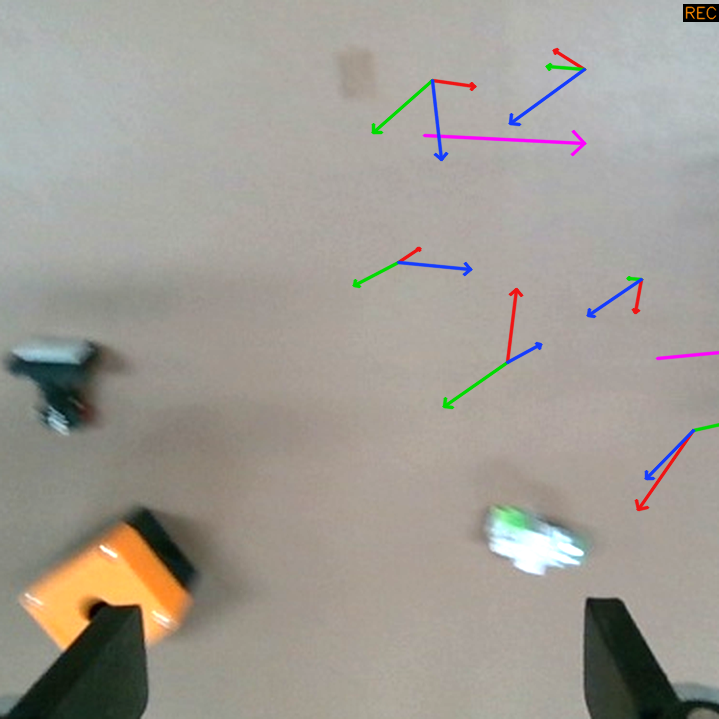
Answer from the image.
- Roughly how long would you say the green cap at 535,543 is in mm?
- Around 74 millimetres
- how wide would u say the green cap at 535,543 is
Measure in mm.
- Around 39 millimetres
